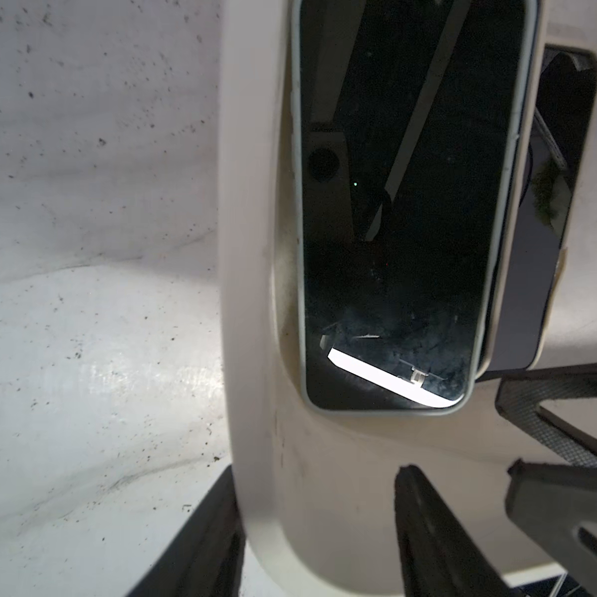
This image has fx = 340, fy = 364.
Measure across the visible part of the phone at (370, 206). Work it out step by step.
Real span ≈ 7.8 cm
Edges: (296, 206), (506, 206)
Apparent span = 506 - 296 = 210 px
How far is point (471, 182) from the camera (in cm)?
12.1
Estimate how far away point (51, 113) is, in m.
0.109
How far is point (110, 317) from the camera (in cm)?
13.2
